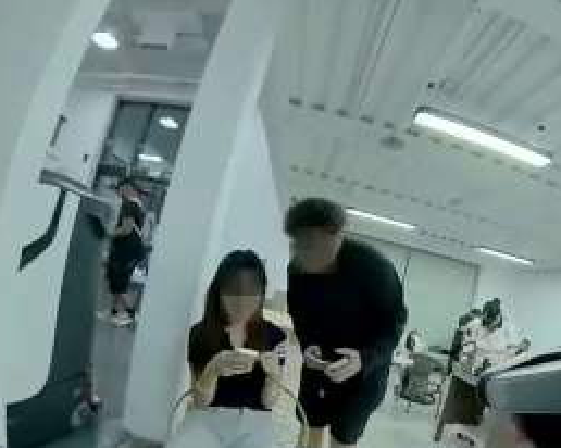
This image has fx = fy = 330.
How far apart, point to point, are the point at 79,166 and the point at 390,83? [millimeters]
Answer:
6211 millimeters
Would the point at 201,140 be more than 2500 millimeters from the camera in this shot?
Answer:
nope
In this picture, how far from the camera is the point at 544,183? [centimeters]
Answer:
305.7 centimeters
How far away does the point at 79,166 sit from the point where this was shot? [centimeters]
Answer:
630.0 centimeters
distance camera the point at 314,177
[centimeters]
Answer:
480.9 centimeters
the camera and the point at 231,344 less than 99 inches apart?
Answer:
yep
